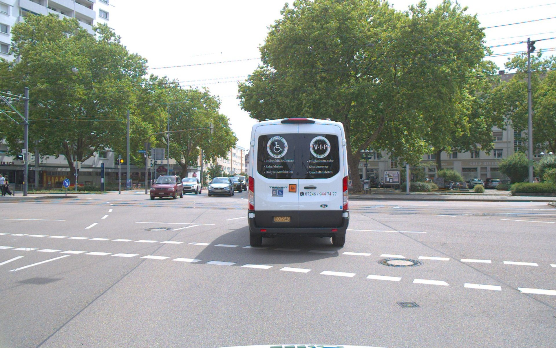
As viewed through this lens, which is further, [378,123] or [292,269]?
[378,123]

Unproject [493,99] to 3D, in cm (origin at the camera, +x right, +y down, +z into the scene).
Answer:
(2855, -925, 6340)

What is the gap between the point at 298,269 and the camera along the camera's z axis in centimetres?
749

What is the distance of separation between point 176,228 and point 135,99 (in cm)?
4802

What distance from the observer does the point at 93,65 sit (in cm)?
5910

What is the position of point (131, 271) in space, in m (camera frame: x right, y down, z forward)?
(-2.40, 1.52, 7.42)

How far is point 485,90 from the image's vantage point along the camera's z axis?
6957 centimetres

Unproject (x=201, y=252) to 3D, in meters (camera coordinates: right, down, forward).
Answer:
(-1.59, 1.53, 9.21)

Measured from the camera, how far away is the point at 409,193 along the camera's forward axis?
1513 inches

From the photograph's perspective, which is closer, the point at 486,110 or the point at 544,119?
the point at 544,119

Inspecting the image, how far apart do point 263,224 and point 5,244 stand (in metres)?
6.62

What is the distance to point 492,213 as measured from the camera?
667 inches

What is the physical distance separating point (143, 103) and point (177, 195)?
3936 centimetres

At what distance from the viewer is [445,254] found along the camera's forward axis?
870 centimetres

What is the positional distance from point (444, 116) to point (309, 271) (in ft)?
120

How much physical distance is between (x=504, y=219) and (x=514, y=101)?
200ft

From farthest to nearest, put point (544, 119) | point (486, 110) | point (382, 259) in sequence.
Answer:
point (486, 110) > point (544, 119) > point (382, 259)

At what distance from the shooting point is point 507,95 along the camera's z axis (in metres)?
61.3

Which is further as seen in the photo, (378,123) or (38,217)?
(378,123)

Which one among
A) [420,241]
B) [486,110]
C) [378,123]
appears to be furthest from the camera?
[486,110]

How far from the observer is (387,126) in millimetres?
52409

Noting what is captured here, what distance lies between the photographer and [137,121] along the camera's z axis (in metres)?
58.8

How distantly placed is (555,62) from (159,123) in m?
57.4
